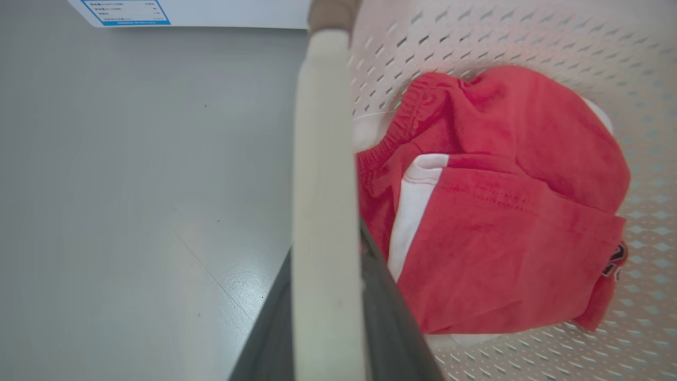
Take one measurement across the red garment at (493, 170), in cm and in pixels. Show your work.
True span ~ 16.0 cm
Opposite edges: (489, 70), (500, 332)
Span in pixels = sqrt((500 - 489)**2 + (332 - 70)**2) = 262 px
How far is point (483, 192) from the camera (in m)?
0.140
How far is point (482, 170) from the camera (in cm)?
13.9
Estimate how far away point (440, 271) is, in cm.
14.4
